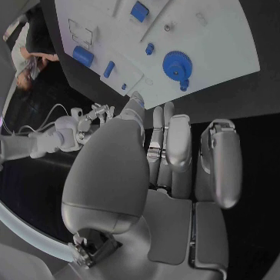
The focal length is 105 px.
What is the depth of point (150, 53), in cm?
18.3
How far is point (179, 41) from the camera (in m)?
0.149
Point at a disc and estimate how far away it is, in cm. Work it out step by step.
Pixel: (176, 67)
Opposite edges: (177, 52), (177, 80)
Span in pixels = 80 - 52 = 28 px
Actual span ≈ 4.7 cm
Depth = focal length * actual span / span in pixels = 105 * 4.7 / 28 = 17.6 cm
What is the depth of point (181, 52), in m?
0.162
